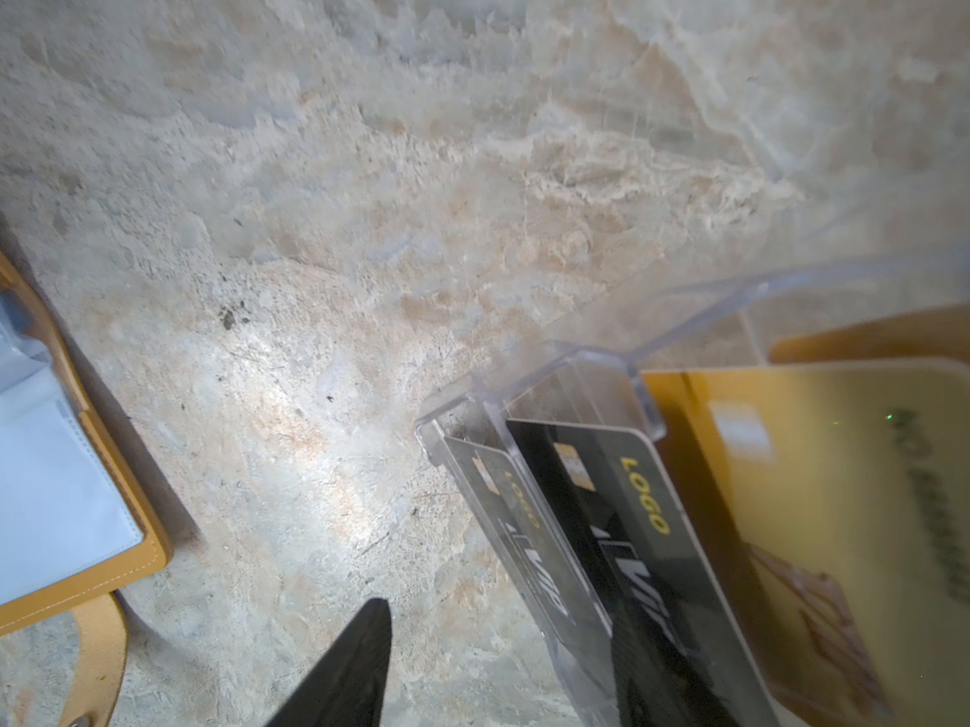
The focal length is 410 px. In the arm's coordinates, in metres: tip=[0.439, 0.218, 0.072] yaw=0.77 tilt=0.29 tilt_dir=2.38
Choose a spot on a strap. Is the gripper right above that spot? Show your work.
Strap: at (95, 687)
Going straight down, the gripper lands at: (499, 512)
Gap right in the picture ~ -0.157 m
Gap up in the picture ~ -0.072 m
Picture right, in the arm's axes = (cos(yaw), sin(yaw)) = (cos(0.77), sin(0.77)) = (0.718, 0.696)
Picture up, in the arm's axes = (-sin(yaw), cos(yaw)) = (-0.696, 0.718)
Move = gap right * picture right + gap up * picture up = -0.157 * (0.718, 0.696) + (-0.072) * (-0.696, 0.718) = (-0.063, -0.161) m
Goal = tip + move = (0.439, 0.218) + (-0.063, -0.161) = (0.376, 0.057) m
Distance to move = sqrt((-0.063)**2 + (-0.161)**2) = 0.173 m
Lined up (within 0.02 m)? 0.173 >= 0.02, so no
